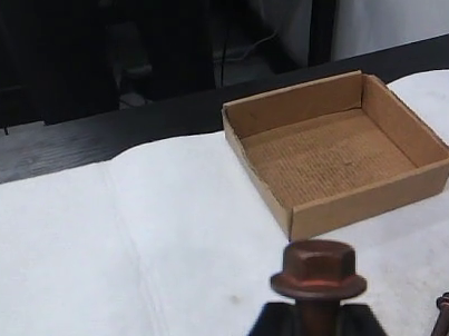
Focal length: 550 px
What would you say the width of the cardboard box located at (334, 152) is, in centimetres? 16.7
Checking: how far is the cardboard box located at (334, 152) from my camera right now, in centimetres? 52.3
